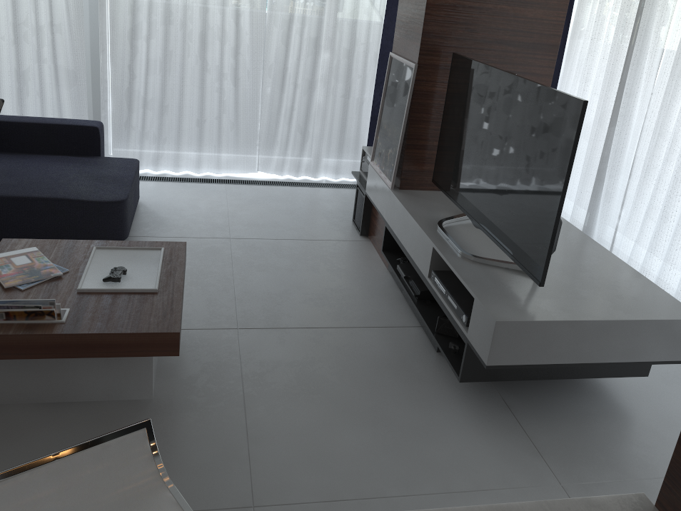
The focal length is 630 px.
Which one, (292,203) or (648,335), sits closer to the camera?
(648,335)

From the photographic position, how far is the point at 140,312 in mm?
2377

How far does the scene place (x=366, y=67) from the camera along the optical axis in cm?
488

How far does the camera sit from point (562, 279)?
2663 millimetres

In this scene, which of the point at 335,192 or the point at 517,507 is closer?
the point at 517,507

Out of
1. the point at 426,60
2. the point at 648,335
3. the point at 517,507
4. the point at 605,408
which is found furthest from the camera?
the point at 426,60

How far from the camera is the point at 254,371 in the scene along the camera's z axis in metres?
2.70

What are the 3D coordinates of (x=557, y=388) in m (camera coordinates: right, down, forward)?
(0.95, 0.58, 2.83)

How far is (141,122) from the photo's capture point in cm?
473

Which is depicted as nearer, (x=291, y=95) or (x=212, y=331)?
(x=212, y=331)

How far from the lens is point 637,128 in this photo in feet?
12.5

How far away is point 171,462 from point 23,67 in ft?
11.4

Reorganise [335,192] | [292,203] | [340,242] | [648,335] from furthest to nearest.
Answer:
[335,192] → [292,203] → [340,242] → [648,335]

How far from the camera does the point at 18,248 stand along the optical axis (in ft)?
9.00

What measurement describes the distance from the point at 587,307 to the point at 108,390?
185 cm

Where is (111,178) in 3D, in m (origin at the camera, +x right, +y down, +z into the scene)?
(-1.39, -0.47, 3.80)

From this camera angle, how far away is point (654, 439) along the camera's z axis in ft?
8.48

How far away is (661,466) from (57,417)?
2236mm

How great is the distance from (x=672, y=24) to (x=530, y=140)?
5.95 ft

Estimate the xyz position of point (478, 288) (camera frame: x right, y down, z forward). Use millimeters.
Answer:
(543, 129, 2498)

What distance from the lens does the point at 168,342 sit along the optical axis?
2295 millimetres

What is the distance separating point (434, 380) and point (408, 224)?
32.3 inches

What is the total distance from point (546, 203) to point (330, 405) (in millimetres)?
1145
